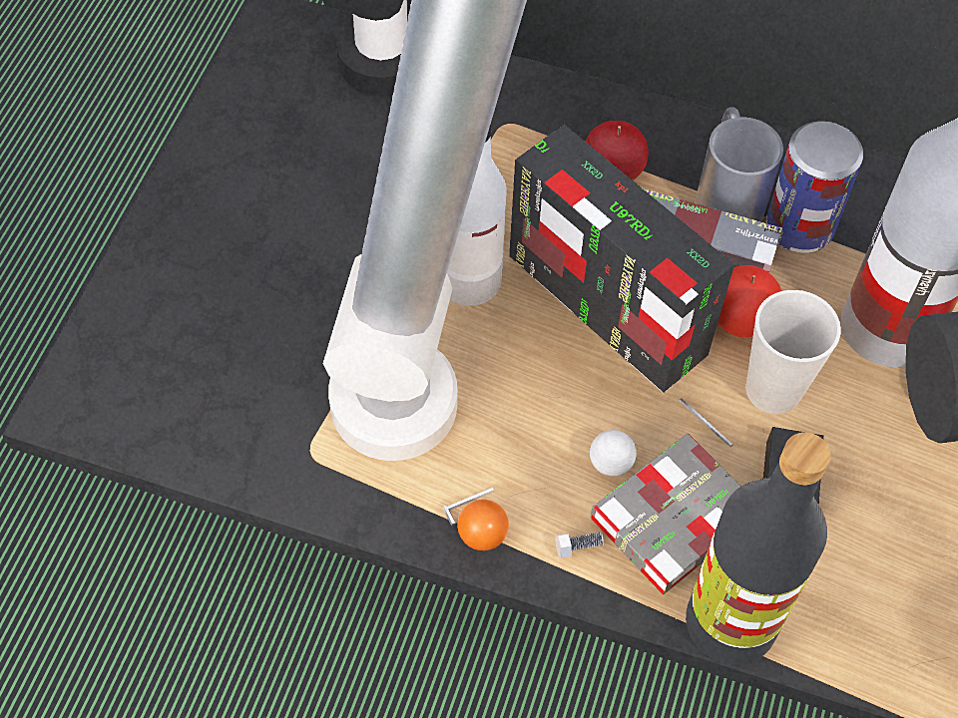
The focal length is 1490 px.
**Question:** depth of the hex key at <462, 503>
Report lengths in meters. Round it. Format: JSON
**Answer:** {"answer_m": 1.3}

**Question:** depth of the bottle at <760, 556>
Report lengths in meters. Round it. Format: JSON
**Answer:** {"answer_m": 1.0}

**Question:** Distance, the hex key at <462, 503> to the surface at <494, 195>? Report lengths in meters. Round it. Format: JSON
**Answer:** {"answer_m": 0.3}

**Question:** Give me the direct distance from the bottle at <760, 556> to the box at <617, 257>. Report lengths in meters. Round it. Format: JSON
**Answer:** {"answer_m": 0.3}

**Question:** Between the ball at <613, 453> and the surface at <540, 538>, how far is it? Report lengths in meters. Round it. Format: JSON
**Answer:** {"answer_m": 0.1}

**Question:** Let me know the depth of the ball at <613, 453>. Report lengths in meters. Round it. Format: JSON
**Answer:** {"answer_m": 1.3}

